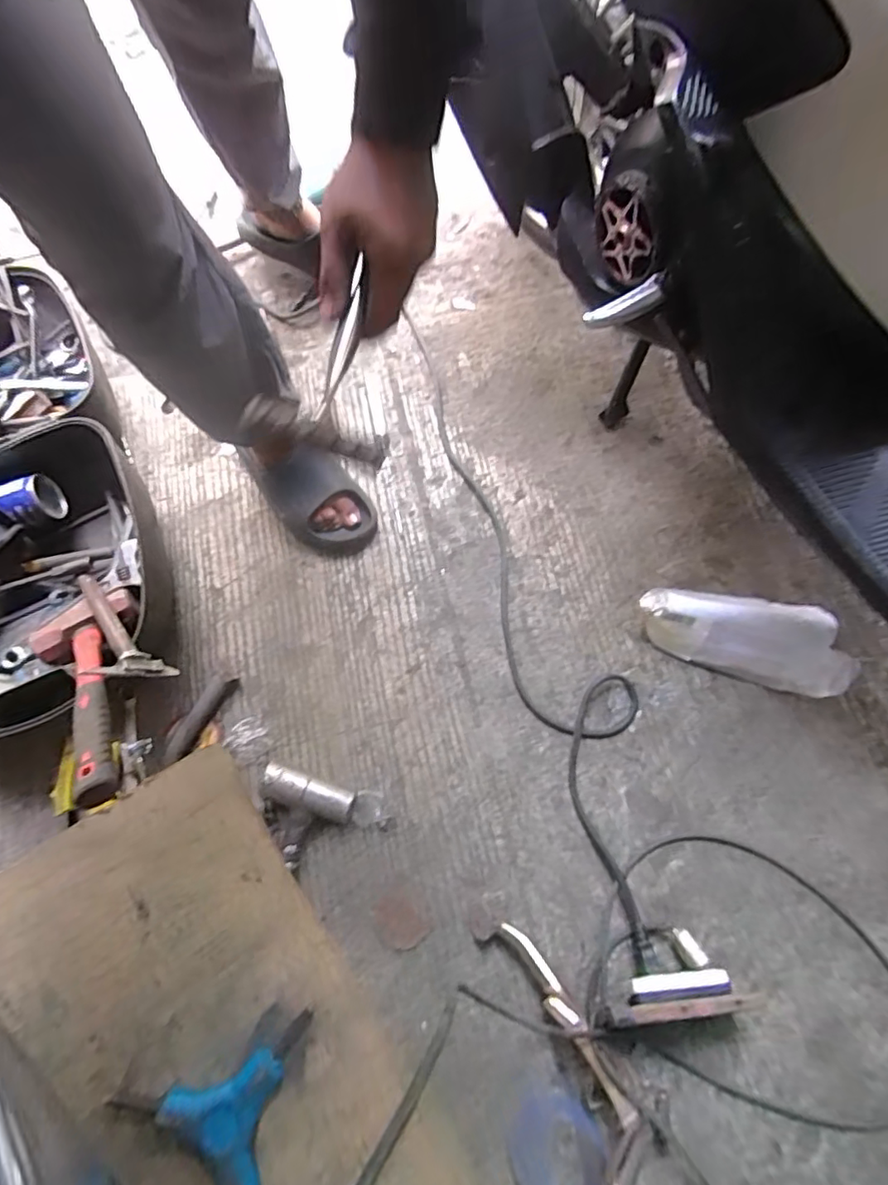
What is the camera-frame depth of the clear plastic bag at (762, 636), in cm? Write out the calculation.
Edge pixels: (645, 634), (858, 663)
Actual size across the view ≈ 29.2 cm
Size in the image = √((858 − 645)² + (663 − 634)²) = 215 px
Focal length ≈ 560 px
Depth = focal length × actual size ÷ size in the image = 560 × 29.2 ÷ 215 = 76.1 cm
